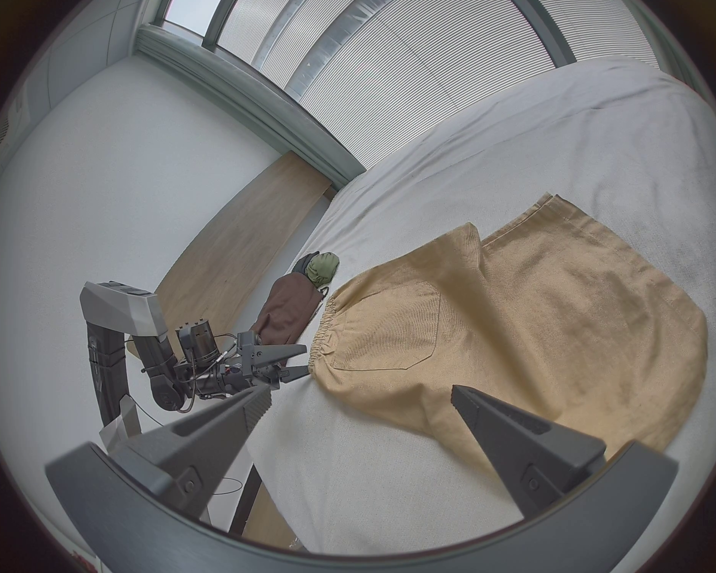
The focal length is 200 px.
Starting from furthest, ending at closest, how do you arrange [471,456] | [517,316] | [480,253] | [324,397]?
[324,397] → [480,253] → [517,316] → [471,456]

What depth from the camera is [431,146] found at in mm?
607

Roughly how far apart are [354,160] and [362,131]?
0.20 meters

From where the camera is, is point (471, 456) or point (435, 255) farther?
point (435, 255)

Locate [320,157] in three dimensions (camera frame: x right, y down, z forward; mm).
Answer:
(-254, -875, 1190)

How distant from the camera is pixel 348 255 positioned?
54.6 centimetres

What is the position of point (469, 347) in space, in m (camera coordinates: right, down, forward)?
(0.110, 0.060, 0.173)

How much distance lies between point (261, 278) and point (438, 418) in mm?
996

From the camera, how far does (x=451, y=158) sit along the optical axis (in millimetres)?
438

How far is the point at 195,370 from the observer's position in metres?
0.25

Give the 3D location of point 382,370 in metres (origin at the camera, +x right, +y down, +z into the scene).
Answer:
(0.027, 0.092, 0.206)

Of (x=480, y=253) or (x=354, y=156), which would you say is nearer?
(x=480, y=253)

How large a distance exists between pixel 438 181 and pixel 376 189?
352 mm

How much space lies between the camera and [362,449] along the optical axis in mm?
189

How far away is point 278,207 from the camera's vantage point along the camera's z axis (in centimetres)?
108.1

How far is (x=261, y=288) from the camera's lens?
95.1cm

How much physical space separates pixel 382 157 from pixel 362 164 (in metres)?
0.16

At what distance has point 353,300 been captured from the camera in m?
0.33

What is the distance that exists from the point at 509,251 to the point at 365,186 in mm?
827

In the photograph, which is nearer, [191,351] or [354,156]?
[191,351]

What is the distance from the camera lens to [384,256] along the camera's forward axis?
399mm

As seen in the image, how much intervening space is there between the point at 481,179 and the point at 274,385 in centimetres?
50.8

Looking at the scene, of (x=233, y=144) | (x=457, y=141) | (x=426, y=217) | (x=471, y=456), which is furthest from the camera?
(x=233, y=144)
